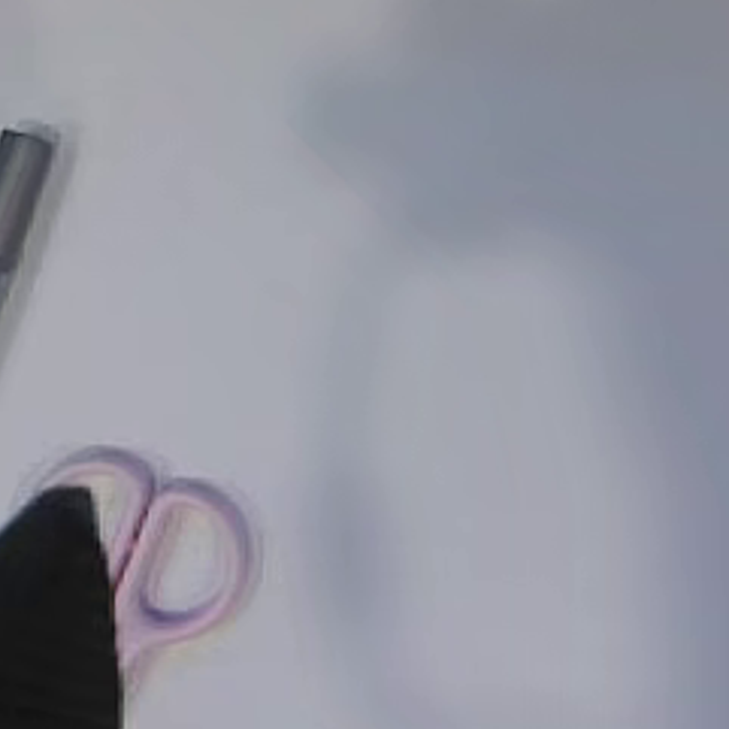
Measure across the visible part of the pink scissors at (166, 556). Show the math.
True size ≈ 4.7 cm
Edges: (114, 449), (202, 631)
Size in the image = √((202 - 114)² + (631 - 449)²) = 202 px
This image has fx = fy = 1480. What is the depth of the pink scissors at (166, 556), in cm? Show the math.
Distance from the camera = focal length × true size / size in the image = 1480 × 4.7 / 202 = 34.4 cm
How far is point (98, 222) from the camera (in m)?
0.357
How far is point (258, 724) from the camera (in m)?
0.340
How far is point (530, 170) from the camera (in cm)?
35.0
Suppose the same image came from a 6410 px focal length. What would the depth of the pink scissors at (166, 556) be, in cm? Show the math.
Distance from the camera = focal length × true size / size in the image = 6410 × 4.7 / 202 = 149.1 cm
